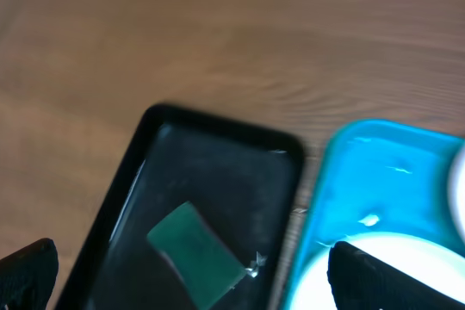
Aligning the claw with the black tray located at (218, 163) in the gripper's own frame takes 2.9 cm to the right and 7.8 cm down.
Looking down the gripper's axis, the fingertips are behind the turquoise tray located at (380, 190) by 16.8 cm.
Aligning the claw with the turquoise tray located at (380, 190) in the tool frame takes 19.1 cm to the right and 8.4 cm down.
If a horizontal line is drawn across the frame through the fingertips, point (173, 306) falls below it.
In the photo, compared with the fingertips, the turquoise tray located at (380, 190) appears higher.
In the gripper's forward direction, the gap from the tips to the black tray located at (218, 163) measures 21.6 cm.
